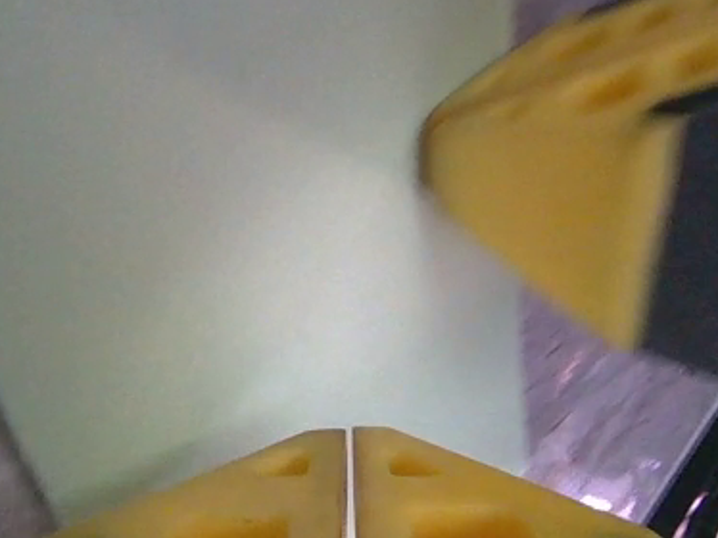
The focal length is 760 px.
Q: Figure out if the end effector must move up or down in its own image frame to point at the green paper @ (173, 50).
A: For pointing at the green paper @ (173, 50), the required shift in the wrist image is up.
Q: Right or left: which way to slide the gripper toward the green paper @ (173, 50)?
A: Relative to the gripper, the green paper @ (173, 50) is on the left.
